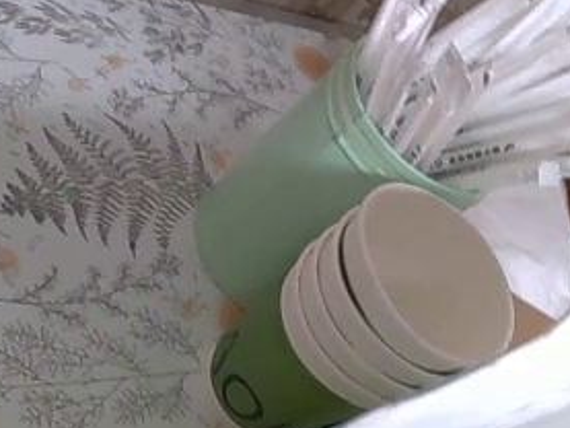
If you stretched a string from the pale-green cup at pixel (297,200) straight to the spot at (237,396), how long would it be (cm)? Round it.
11
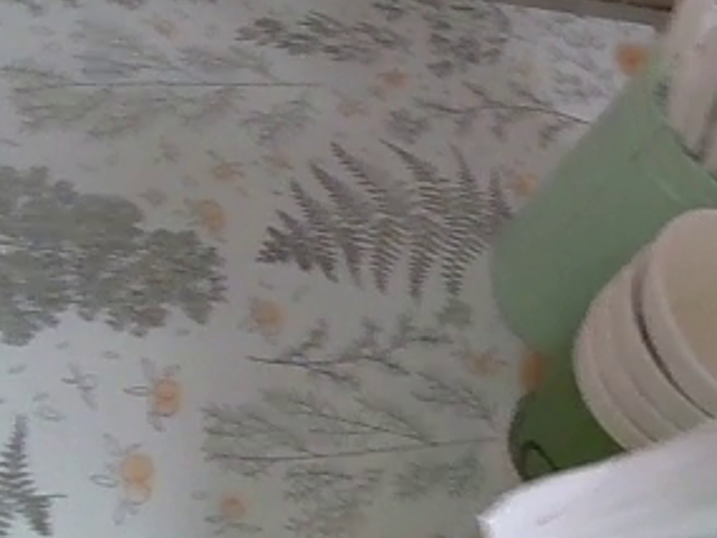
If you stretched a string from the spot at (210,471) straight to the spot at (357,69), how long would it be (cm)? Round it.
26
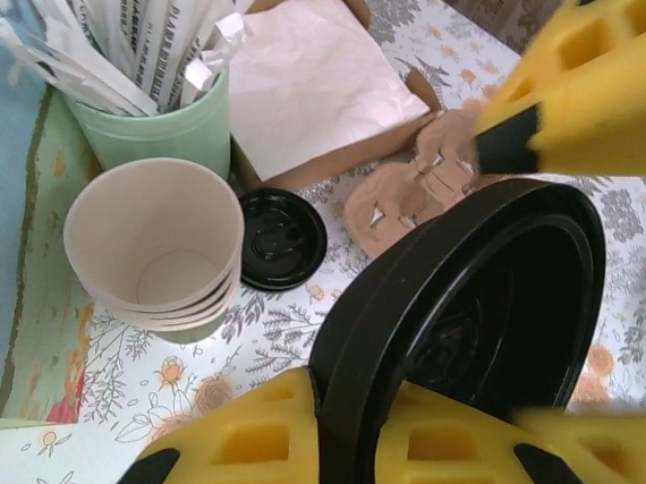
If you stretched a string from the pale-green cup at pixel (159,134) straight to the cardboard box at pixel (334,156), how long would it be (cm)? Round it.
17
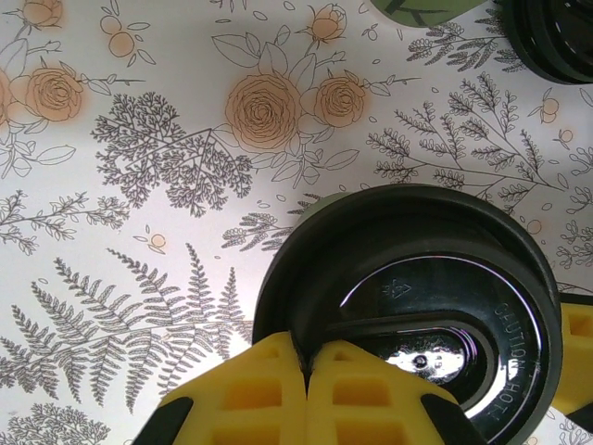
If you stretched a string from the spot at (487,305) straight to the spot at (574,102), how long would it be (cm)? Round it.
18
